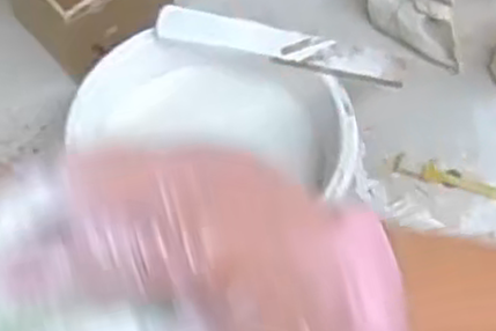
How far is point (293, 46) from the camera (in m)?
0.651
